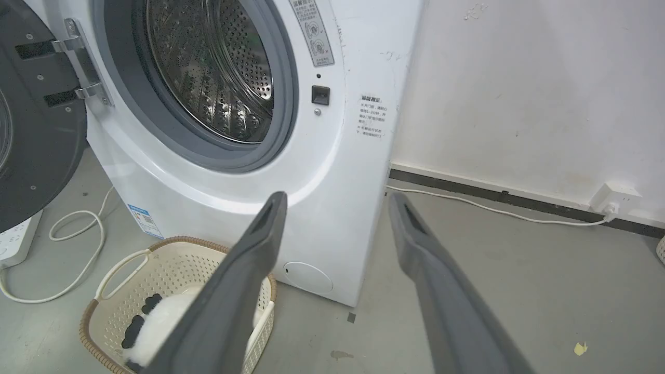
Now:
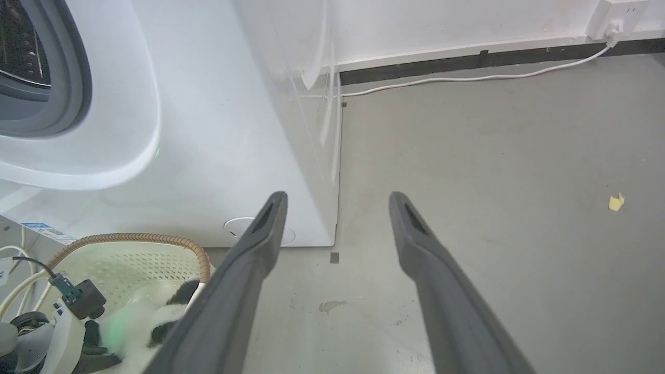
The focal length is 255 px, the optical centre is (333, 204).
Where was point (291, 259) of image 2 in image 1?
[318, 307]
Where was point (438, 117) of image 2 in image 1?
[459, 231]
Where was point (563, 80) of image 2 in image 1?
[563, 234]
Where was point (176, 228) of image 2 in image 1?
hidden
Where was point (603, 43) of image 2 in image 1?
[602, 216]
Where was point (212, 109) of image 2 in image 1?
[334, 203]
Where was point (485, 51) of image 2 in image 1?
[506, 191]
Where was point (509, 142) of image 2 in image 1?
[510, 270]
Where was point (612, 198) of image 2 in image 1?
[578, 344]
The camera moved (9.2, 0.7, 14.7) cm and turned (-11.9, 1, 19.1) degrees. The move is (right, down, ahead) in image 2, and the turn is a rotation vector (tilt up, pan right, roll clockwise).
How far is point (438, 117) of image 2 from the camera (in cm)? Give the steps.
Same point in image 1: (459, 231)
Lens distortion: small
With the camera's turn undone = (459, 231) rotated by (11.9, -1, -19.1) degrees = (449, 136)
Parallax in y = 136 - 117 = 19 px
Pixels from centre = 136 - 204 = -68 px
Depth = (focal length × move down - pixels from centre × move ahead) / parallax = (255 × 0.7 - (-68) × 14.7) / 19 = (178.5 - (-999.6)) / 19 = 1178.1 / 19 = 62.0 cm
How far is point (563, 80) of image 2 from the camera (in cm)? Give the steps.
Same point in image 1: (563, 234)
Lens distortion: too large to triangulate
Estimated depth ≈ 60.4 cm
